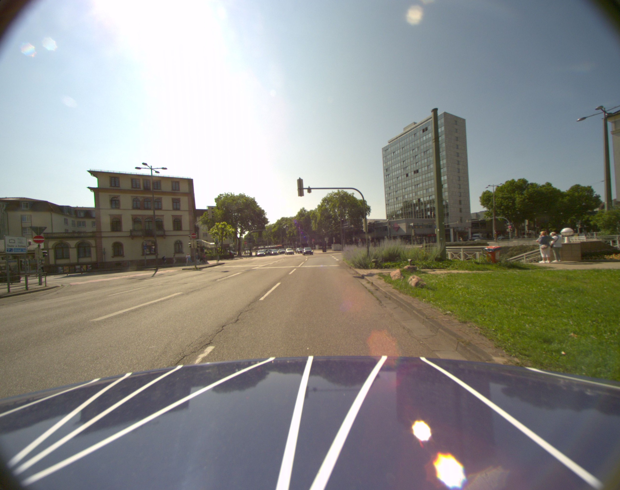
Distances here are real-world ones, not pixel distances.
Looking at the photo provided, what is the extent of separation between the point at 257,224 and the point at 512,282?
6889cm

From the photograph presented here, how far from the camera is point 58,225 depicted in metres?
53.7

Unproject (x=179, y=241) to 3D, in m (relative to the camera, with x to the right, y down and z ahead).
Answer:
(-24.79, -1.13, 40.80)

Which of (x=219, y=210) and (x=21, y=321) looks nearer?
(x=21, y=321)

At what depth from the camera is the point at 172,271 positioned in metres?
22.1

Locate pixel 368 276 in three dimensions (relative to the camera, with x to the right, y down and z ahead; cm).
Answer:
(269, 136, 1021)

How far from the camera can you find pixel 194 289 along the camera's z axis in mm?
9426

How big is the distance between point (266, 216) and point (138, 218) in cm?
3353

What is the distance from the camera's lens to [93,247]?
35389 mm

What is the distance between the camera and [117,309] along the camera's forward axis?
6.83 m

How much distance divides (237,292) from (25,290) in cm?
1707

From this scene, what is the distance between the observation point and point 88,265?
106 feet

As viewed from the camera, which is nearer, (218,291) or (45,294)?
(218,291)

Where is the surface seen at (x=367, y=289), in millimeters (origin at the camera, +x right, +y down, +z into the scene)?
(2048, 1548, 7978)

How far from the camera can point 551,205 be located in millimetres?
70455

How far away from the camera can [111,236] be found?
118 feet

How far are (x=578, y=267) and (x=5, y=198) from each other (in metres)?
96.4

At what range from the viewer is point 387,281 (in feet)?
27.2

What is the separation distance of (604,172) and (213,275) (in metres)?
36.2

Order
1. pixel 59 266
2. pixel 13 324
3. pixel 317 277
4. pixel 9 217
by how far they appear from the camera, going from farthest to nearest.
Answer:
pixel 9 217 → pixel 59 266 → pixel 317 277 → pixel 13 324

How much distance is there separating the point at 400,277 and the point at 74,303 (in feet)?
41.5

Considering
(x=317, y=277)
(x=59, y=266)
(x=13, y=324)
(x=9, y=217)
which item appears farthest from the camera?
(x=9, y=217)
